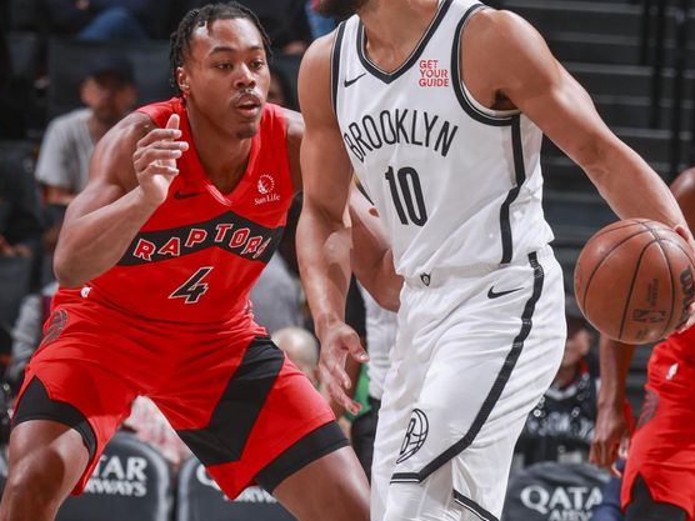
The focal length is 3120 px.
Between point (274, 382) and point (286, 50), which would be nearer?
point (274, 382)

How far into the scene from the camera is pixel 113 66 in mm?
16540

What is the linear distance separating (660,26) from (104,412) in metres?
9.29

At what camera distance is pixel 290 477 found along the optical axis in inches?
353

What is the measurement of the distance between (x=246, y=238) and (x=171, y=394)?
20.2 inches

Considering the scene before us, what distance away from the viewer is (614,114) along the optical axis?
60.3 feet

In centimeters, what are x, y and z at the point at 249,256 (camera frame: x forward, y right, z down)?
(931, -29, -1)

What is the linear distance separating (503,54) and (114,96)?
358 inches

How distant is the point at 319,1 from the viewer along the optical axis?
8127 millimetres

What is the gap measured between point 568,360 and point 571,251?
236 centimetres

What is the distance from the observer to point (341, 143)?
8490 millimetres

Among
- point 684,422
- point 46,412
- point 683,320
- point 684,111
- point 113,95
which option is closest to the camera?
point 683,320

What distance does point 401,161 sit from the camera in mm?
7857

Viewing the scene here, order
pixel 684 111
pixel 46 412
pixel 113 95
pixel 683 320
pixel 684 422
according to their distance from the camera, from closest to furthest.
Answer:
pixel 683 320 < pixel 46 412 < pixel 684 422 < pixel 113 95 < pixel 684 111

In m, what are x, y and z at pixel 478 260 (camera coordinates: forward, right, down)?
(7.76, 0.33, 0.00)

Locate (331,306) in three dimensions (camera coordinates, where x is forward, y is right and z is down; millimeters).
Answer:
(8103, -41, 120)

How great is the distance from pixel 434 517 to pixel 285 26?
10.7 meters

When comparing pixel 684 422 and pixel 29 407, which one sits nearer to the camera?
pixel 29 407

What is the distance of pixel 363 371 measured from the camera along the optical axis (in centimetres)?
1297

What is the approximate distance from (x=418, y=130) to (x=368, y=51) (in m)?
0.42

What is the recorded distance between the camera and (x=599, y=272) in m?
7.34

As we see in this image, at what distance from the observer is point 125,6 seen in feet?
60.1
